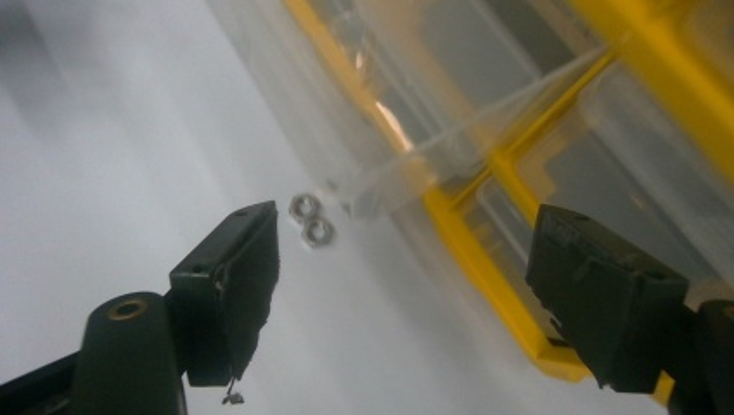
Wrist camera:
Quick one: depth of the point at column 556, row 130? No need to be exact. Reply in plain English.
Seen from the camera, the point at column 556, row 130 lies at a depth of 16 centimeters.
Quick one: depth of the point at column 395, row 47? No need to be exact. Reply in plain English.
Seen from the camera, the point at column 395, row 47 lies at a depth of 22 centimeters.
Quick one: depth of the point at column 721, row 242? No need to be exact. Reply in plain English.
Seen from the camera, the point at column 721, row 242 lies at a depth of 11 centimeters.
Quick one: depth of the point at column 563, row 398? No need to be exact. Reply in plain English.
Seen from the camera, the point at column 563, row 398 lies at a depth of 28 centimeters.
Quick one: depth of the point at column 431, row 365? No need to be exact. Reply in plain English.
Seen from the camera, the point at column 431, row 365 lies at a depth of 28 centimeters.
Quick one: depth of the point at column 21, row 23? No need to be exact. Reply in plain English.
Seen from the camera, the point at column 21, row 23 lies at a depth of 33 centimeters.
